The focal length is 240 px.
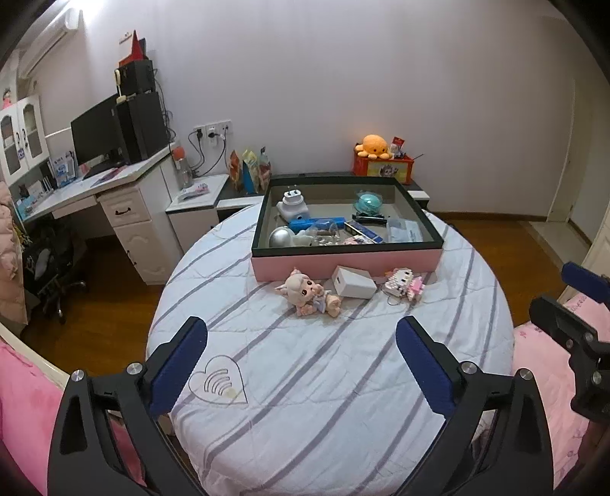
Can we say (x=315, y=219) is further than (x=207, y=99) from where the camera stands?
No

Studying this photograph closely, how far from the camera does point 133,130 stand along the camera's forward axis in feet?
2.828

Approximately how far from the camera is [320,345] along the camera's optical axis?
255 millimetres

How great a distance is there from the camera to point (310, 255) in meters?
0.308

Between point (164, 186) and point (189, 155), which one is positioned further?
point (189, 155)

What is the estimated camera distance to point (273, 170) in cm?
141.6

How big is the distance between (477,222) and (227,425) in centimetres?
226.0

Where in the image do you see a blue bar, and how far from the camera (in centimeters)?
(317, 223), 39.3 centimeters

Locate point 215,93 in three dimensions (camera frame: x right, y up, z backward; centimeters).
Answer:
(-48.0, 91.1, -107.3)

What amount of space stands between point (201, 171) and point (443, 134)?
165.7 centimetres

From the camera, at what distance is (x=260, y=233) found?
35.8 centimetres

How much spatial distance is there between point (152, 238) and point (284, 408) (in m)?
1.173

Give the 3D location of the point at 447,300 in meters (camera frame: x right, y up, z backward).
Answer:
(0.212, -0.071, -0.282)

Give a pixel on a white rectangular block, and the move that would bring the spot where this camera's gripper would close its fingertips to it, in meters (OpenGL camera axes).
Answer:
(353,282), offset (0.068, -0.005, -0.157)

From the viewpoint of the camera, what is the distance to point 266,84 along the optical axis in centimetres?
107.1

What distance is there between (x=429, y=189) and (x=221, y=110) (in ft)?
4.991

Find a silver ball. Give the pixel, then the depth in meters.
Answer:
[281,237], 0.341 meters

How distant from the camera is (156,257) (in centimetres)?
115.0

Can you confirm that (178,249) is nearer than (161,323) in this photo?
No

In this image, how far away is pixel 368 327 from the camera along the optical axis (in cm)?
26.8
